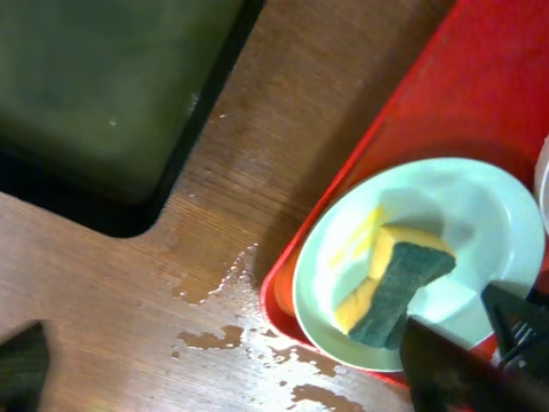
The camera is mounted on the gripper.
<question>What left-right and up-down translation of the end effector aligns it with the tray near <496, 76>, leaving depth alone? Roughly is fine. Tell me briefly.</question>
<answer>Roughly 18 centimetres right and 4 centimetres up.</answer>
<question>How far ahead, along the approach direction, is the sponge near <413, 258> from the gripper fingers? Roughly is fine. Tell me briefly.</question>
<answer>About 15 centimetres.</answer>
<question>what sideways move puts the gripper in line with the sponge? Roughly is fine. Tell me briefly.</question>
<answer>Just about 13 centimetres right.</answer>
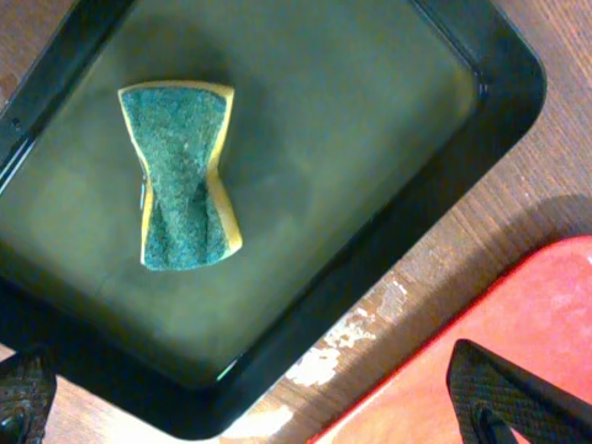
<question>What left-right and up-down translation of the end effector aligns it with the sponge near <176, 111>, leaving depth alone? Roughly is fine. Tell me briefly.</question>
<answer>Roughly 3 centimetres left and 4 centimetres up.</answer>
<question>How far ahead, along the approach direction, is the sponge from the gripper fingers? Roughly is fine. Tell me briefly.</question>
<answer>About 11 centimetres.</answer>
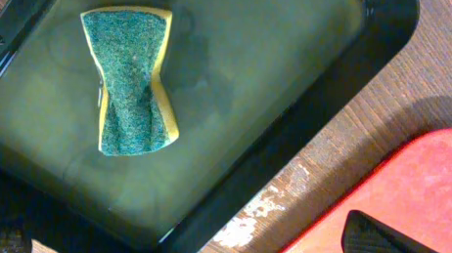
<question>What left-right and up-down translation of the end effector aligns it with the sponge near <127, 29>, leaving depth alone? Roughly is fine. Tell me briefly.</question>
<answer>Roughly 3 centimetres left and 4 centimetres up.</answer>
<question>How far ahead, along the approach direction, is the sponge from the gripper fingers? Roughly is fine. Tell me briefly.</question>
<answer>About 11 centimetres.</answer>
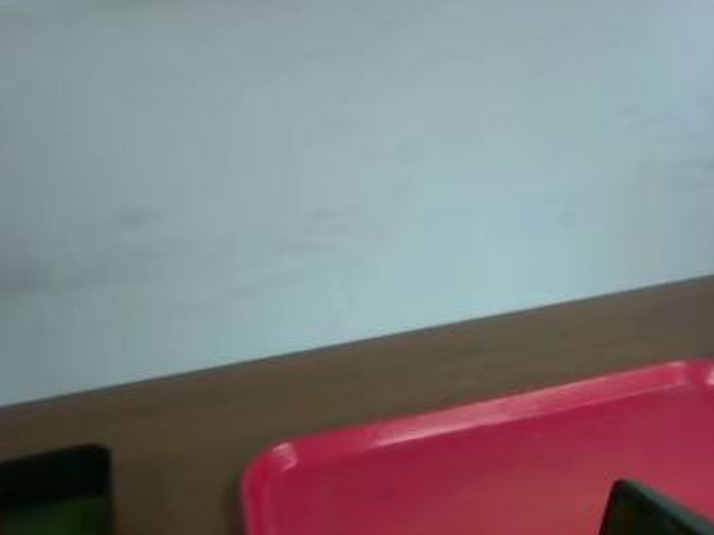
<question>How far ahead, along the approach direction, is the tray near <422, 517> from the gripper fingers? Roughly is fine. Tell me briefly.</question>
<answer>About 23 centimetres.</answer>
